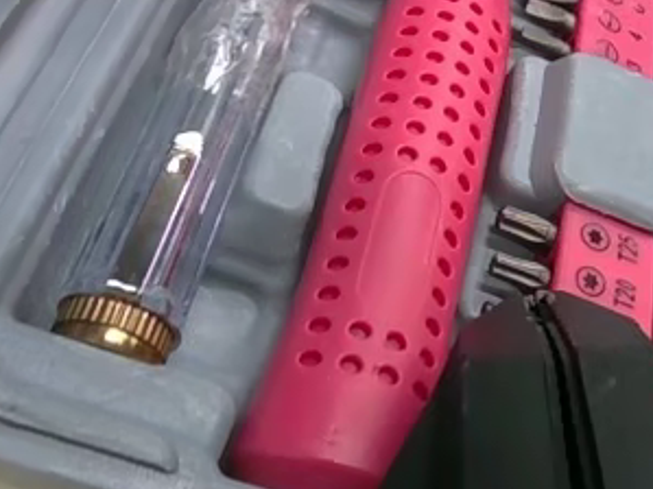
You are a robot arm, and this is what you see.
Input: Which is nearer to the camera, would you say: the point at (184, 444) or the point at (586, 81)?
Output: The point at (184, 444)
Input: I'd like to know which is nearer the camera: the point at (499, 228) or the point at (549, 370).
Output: The point at (549, 370)
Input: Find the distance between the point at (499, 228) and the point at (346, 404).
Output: 1.5 inches
